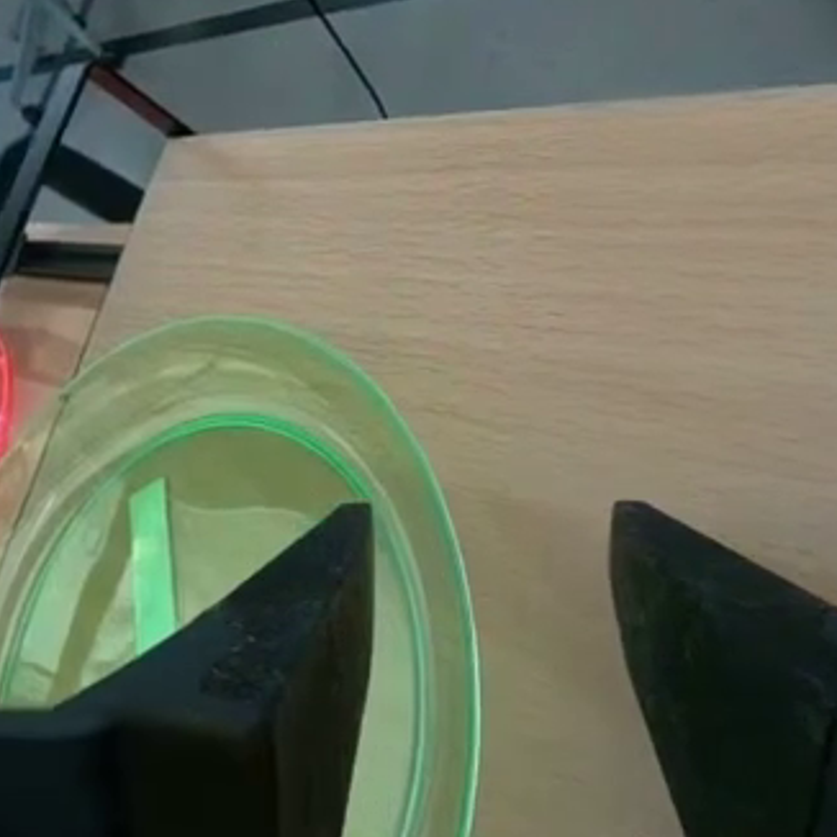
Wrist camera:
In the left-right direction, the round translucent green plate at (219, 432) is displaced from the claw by 55 mm to the left.
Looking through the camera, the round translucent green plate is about 182 mm away.
